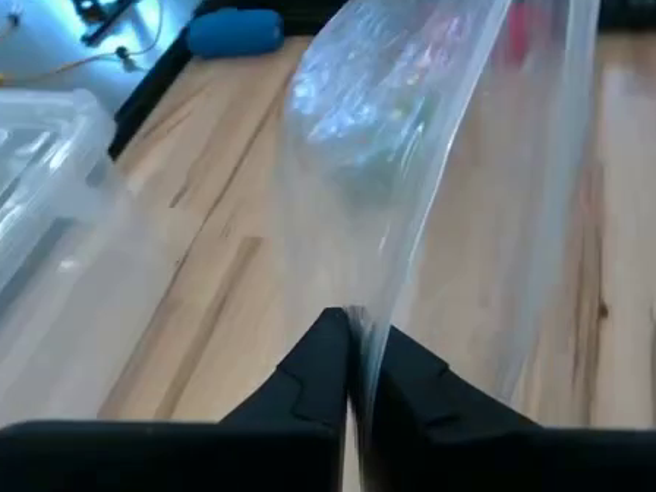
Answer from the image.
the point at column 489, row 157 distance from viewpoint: 38.5 centimetres
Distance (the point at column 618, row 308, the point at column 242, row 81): 40.6 centimetres
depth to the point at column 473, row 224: 35.2 centimetres
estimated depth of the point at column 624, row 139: 37.1 centimetres
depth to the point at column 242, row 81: 51.1 centimetres
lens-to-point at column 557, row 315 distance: 30.3 centimetres
